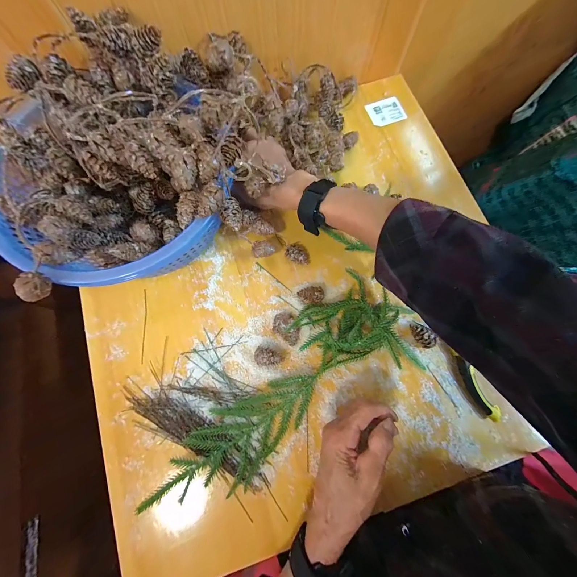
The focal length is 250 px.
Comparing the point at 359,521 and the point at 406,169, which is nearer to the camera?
the point at 359,521

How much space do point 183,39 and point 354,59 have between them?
0.262m

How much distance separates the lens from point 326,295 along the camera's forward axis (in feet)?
1.139

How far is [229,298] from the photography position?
34.7 cm

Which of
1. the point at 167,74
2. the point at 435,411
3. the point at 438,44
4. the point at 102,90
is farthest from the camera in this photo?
the point at 438,44

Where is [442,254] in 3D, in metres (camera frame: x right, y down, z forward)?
(0.129, -0.028, 0.209)

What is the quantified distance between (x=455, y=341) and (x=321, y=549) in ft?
0.724

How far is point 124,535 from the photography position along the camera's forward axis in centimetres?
28.6

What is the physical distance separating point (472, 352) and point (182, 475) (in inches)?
12.48

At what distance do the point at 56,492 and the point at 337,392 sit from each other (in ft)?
1.776

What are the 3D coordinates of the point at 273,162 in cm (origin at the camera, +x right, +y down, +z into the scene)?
(-1.9, -16.3, 32.2)

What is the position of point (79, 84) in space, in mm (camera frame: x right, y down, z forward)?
(-202, -197, 241)

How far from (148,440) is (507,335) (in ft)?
1.260

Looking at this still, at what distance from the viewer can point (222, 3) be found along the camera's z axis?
0.293 metres

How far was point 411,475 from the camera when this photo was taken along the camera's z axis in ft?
0.975

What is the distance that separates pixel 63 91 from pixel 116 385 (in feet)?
1.069

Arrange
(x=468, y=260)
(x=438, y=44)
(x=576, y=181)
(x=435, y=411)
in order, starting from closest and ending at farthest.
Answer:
(x=468, y=260), (x=435, y=411), (x=576, y=181), (x=438, y=44)

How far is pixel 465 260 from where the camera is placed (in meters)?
0.199

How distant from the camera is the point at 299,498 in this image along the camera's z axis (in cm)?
29.2

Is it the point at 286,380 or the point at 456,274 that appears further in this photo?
the point at 286,380

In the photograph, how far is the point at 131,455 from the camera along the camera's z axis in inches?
11.87

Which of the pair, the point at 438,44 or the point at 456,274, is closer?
the point at 456,274

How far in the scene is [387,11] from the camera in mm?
353
